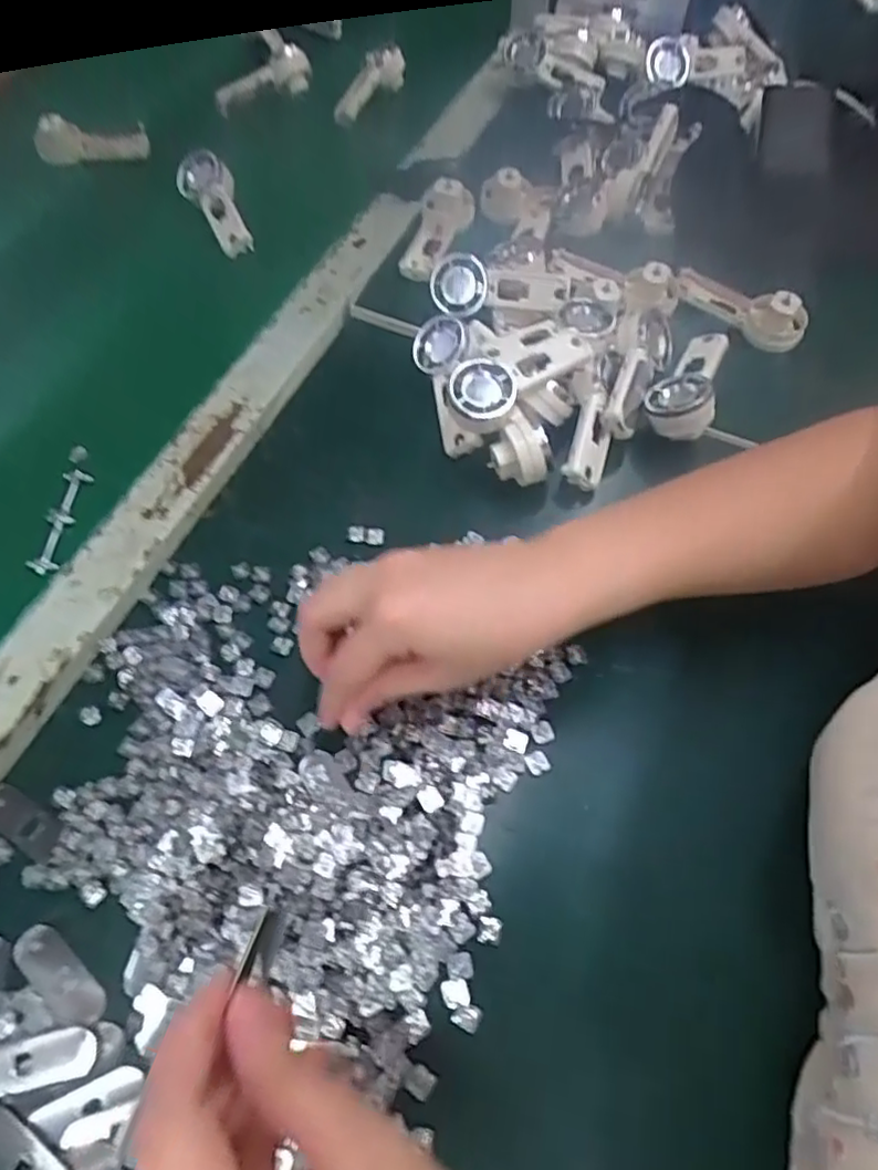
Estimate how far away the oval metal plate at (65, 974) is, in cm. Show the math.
Edge pixels: (26, 930), (94, 1023)
Physical span ≈ 5.0 cm
Span in the image = √((94 - 26)² + (1023 - 930)²) = 115 px
Focal length ≈ 700 px
Distance = focal length · physical span / span in the image = 700 · 5.0 / 115 = 30.4 cm
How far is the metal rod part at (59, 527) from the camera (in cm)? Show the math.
Edge pixels: (82, 470), (38, 575)
Physical span ≈ 7.1 cm
Span in the image = √((82 - 38)² + (575 - 470)²) = 114 px
Distance = focal length · physical span / span in the image = 700 · 7.1 / 114 = 43.6 cm
